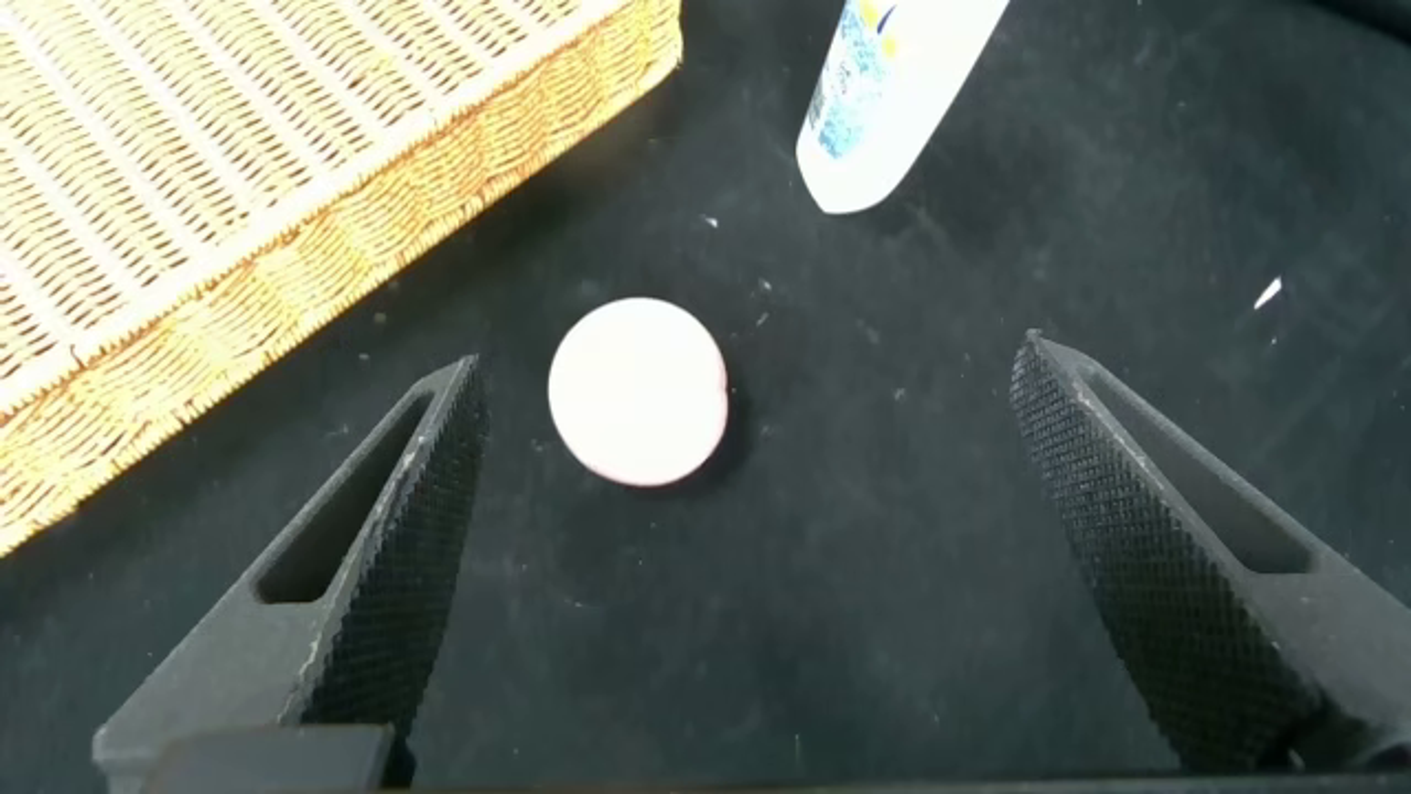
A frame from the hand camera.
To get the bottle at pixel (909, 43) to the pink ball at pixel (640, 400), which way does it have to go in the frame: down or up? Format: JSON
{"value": "down"}
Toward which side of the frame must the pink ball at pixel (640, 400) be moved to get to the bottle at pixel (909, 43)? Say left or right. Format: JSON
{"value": "right"}
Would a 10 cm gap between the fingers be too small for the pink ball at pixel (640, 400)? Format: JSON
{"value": false}
